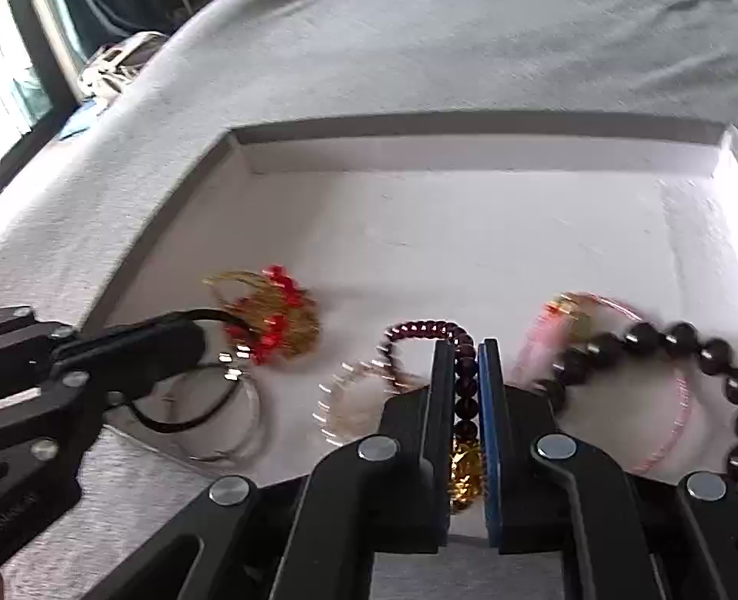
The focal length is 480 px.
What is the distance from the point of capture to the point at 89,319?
202 mm

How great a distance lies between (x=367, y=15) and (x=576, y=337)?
448 millimetres

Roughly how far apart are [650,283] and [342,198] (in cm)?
16.6

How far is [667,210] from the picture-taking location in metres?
0.190

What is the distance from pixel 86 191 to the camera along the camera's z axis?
1.165ft

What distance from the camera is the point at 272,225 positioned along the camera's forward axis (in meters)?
0.262

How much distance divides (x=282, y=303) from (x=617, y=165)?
6.95 inches

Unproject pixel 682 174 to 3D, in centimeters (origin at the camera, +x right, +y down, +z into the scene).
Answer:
(15.7, -6.1, 19.5)

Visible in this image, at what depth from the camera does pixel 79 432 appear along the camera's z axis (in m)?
0.111

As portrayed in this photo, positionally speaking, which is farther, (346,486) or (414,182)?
(414,182)

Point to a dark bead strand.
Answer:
(465, 371)

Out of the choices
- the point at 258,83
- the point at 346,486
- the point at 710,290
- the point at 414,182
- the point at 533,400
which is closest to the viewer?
the point at 346,486

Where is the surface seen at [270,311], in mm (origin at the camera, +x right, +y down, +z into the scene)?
(-44, 6, 208)

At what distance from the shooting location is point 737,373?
12.7cm

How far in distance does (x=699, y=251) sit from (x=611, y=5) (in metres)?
0.340

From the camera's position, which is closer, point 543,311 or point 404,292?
point 543,311

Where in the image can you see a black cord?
(178, 426)

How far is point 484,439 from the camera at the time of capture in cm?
8.5

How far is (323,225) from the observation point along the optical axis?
0.250m
